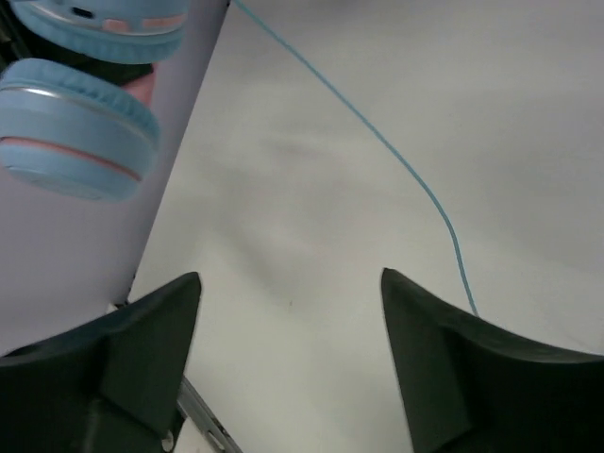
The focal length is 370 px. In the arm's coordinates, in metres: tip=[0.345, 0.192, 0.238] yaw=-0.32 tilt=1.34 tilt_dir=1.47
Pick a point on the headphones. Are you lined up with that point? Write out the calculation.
Headphones: at (78, 137)
Spot straight below the gripper: (477, 325)
Gap right in the image ≈ -0.085 m
Gap up in the image ≈ 0.074 m
Image right, in the arm's axes = (cos(yaw), sin(yaw)) = (cos(-0.32), sin(-0.32)) = (0.949, -0.315)
Image up, in the arm's axes = (-sin(yaw), cos(yaw)) = (0.315, 0.949)
Move = gap right × image right + gap up × image up = -0.085 × (0.949, -0.315) + 0.074 × (0.315, 0.949) = (-0.057, 0.097) m
New position = tip + move = (0.345, 0.192) + (-0.057, 0.097) = (0.288, 0.289) m
Length of the move = √((-0.057)² + 0.097²) = 0.113 m
Lined up (within 0.02 m)? 0.113 ≥ 0.02, so no
